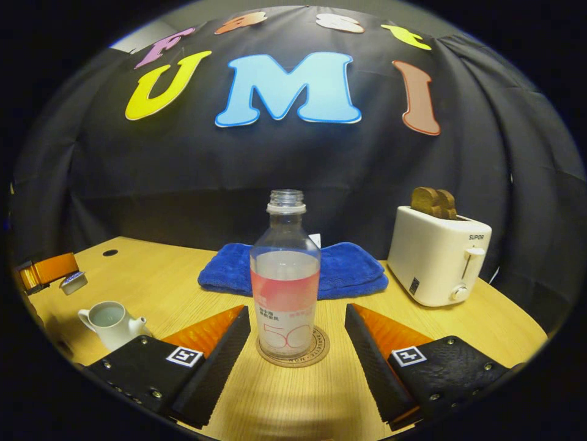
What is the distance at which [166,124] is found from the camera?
41.9 centimetres

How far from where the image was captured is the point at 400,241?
35.9 centimetres

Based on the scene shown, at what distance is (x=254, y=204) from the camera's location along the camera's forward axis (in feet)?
1.521

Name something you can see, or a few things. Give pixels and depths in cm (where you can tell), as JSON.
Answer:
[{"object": "bottle", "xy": [286, 279], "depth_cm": 13.1}, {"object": "small lid", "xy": [73, 283]}, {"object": "toaster", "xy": [438, 254], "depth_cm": 21.9}, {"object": "blue towel", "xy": [342, 271], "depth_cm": 33.5}, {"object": "round coaster", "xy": [316, 355], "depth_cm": 17.0}, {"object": "table", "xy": [455, 324]}]

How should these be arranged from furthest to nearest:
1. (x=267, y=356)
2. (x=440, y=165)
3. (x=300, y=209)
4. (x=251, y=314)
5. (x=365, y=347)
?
(x=440, y=165) > (x=251, y=314) > (x=267, y=356) > (x=300, y=209) > (x=365, y=347)

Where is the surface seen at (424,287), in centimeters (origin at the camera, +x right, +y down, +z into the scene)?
(20.8, 12.0, 23.9)

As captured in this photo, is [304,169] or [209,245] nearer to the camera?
[304,169]

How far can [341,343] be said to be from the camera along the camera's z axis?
7.53 inches

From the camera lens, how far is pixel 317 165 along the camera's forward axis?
16.88 inches

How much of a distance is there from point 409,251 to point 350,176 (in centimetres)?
23.3

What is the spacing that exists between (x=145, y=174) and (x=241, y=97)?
0.397m

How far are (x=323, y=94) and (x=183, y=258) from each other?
59.5 centimetres

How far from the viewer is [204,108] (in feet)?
1.321

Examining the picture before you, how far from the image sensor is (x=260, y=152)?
0.429 metres

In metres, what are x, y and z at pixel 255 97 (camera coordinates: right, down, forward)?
(-0.097, -0.352, 0.390)

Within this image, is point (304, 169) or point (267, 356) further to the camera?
point (304, 169)

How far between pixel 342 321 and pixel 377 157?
1.325 ft

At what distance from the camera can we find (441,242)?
21.5cm
